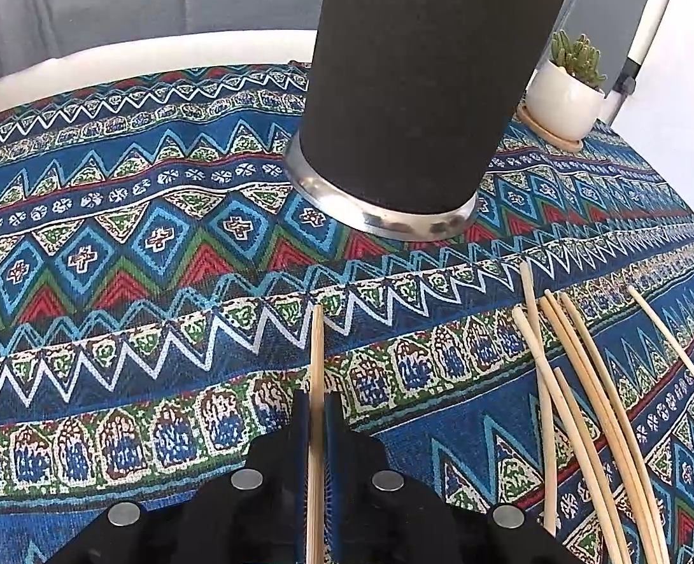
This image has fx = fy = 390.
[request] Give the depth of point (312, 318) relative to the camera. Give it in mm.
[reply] Approximately 152 millimeters.
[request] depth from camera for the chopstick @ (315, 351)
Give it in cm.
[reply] Estimated at 13.8 centimeters.
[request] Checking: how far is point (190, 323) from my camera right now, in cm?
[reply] Around 13.8 centimeters.
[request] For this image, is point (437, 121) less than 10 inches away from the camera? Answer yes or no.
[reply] Yes
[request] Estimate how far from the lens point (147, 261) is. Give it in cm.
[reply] Approximately 15.2 centimeters.
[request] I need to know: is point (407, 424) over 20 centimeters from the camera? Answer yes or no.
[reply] No
